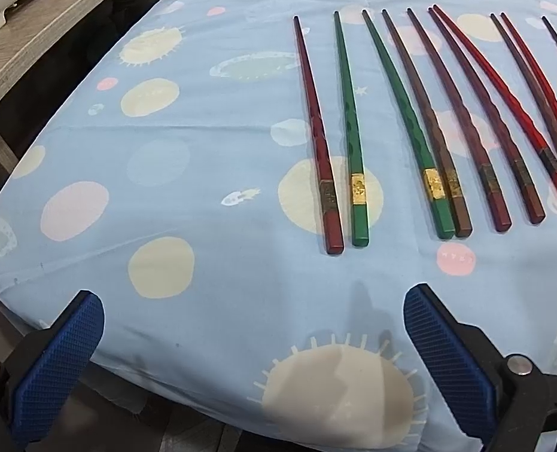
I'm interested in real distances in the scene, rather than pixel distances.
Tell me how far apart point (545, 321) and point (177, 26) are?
38.2 centimetres

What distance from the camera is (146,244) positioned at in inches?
7.16

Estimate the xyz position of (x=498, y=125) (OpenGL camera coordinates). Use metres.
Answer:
(0.139, 0.058, -0.194)

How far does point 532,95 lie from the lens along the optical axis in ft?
0.69

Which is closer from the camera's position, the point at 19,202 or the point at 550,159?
the point at 550,159

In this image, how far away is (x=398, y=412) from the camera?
130 mm

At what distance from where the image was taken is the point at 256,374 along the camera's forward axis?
145mm

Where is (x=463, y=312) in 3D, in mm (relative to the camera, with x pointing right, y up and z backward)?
(80, -39, -143)

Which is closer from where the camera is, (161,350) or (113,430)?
(161,350)

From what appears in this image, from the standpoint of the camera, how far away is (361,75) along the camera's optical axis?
0.24 m

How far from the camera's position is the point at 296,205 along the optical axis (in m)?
0.19

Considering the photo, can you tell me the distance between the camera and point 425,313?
0.10m

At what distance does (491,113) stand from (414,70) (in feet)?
0.21

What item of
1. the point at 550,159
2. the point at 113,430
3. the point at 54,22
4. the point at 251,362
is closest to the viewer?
the point at 251,362

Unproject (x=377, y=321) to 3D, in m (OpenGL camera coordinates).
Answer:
(0.042, -0.041, -0.148)

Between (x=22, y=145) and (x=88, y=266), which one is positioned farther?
(x=22, y=145)

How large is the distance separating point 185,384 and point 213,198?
97 mm

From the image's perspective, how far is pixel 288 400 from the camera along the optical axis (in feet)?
0.46

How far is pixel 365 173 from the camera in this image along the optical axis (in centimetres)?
19.2

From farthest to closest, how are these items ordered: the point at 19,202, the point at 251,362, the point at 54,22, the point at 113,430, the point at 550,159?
1. the point at 113,430
2. the point at 54,22
3. the point at 19,202
4. the point at 550,159
5. the point at 251,362

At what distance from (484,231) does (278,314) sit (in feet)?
0.35

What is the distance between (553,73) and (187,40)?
327 millimetres

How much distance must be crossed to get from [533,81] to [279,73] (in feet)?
0.65
